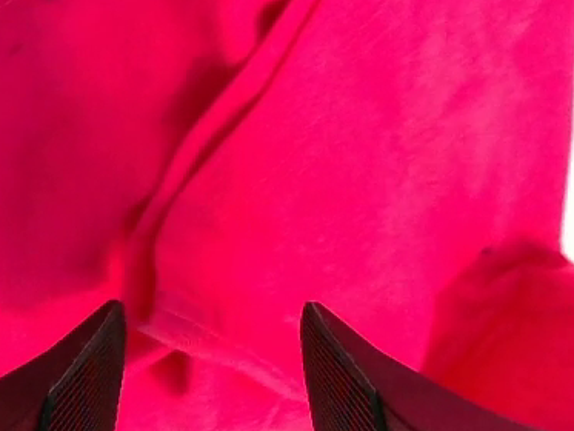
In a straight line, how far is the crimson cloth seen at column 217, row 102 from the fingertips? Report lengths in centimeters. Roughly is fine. 5
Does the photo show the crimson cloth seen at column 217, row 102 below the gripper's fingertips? no
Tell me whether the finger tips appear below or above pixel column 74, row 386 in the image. above
